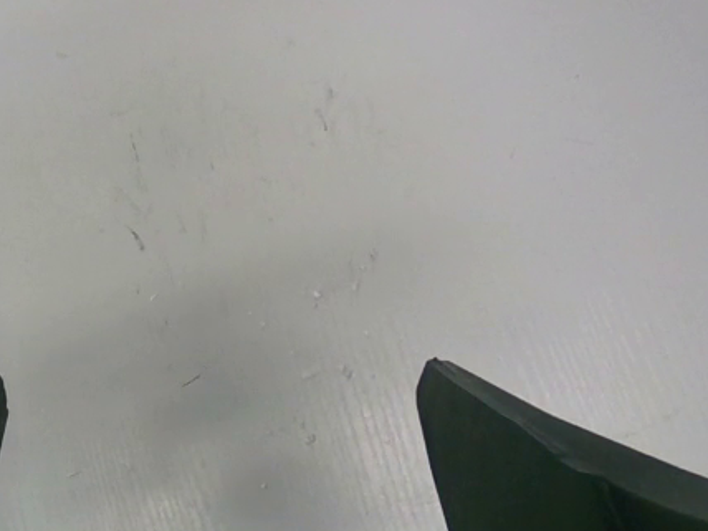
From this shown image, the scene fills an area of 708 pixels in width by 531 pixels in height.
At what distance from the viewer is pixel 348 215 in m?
0.326

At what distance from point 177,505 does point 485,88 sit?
0.232 meters

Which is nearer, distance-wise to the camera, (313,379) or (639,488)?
(639,488)

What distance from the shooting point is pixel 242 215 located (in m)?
0.320

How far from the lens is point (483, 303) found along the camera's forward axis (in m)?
0.326

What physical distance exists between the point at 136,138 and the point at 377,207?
0.378ft

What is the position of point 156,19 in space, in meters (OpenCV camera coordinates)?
(-0.095, -0.118, 0.335)

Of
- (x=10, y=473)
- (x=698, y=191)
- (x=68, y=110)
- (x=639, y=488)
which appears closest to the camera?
(x=639, y=488)

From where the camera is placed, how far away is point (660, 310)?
1.101ft

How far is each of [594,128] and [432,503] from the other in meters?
0.183

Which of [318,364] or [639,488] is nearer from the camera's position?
[639,488]

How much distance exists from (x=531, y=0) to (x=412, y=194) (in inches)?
4.39

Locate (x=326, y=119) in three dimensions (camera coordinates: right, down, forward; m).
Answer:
(-0.014, -0.067, 0.335)

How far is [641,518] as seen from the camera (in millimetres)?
79

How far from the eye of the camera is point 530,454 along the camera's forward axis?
0.104 m

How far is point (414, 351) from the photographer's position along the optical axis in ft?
1.041

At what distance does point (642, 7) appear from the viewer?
1.201 ft

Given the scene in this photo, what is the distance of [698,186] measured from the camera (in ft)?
1.150

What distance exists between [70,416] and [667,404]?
255 mm

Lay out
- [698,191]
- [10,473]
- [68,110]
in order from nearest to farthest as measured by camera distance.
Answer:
[10,473]
[68,110]
[698,191]

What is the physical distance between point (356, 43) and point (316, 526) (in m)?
0.219

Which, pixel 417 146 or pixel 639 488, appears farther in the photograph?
pixel 417 146

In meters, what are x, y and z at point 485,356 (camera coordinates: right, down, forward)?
(0.055, 0.039, 0.321)
